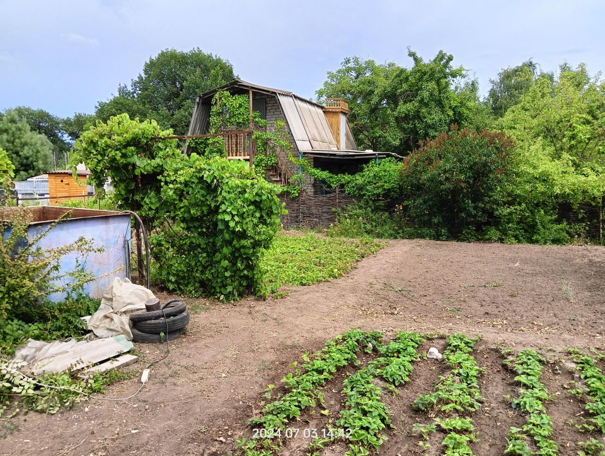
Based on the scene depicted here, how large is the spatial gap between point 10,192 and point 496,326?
275 inches

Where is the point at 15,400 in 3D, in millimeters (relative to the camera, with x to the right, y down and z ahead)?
(-2587, 1552, 3656)

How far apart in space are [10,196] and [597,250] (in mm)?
13069

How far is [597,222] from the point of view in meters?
13.4

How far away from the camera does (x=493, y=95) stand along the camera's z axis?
3747 cm

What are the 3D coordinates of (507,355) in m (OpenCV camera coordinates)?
(2.17, 1.34, 4.29)

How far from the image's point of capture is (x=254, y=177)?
679 centimetres

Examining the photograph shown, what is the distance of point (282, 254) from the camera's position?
10.8 metres

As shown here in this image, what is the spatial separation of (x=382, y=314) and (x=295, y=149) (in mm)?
13728

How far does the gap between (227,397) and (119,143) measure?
500cm

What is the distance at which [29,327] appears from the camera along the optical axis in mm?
4656

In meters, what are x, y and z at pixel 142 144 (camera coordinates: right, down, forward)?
(-2.82, -1.46, 7.14)

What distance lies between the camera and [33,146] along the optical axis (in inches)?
1367

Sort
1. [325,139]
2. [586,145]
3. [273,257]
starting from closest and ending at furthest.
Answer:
[273,257], [586,145], [325,139]

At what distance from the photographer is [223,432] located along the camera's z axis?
3.25 m

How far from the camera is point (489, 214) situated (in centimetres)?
1415

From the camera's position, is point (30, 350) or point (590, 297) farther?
point (590, 297)

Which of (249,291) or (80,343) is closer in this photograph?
(80,343)

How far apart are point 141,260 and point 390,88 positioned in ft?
72.1

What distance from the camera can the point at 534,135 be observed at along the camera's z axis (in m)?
17.4

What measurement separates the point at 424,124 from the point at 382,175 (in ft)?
32.3

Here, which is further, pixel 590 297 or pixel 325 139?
pixel 325 139

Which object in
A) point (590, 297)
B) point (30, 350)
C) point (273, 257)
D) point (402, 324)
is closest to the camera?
point (30, 350)
